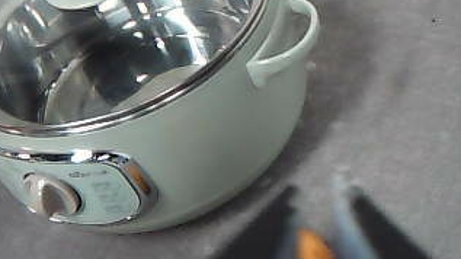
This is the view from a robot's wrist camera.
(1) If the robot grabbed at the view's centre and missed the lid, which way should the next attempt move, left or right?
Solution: Left
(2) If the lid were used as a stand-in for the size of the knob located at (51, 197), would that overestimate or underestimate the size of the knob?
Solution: Overestimate
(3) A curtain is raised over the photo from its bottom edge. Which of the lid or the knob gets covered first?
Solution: The knob
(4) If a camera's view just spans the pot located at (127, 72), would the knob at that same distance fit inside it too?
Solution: Yes
